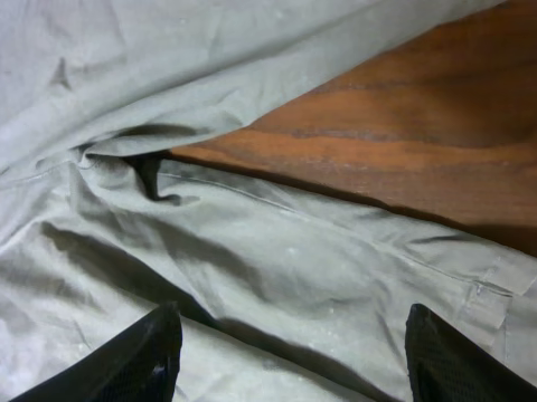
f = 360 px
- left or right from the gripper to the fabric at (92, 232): Left.
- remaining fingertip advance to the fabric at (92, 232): 168 millimetres.
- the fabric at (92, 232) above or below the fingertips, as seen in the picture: Above.
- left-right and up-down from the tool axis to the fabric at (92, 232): 156 millimetres left, then 67 millimetres down.
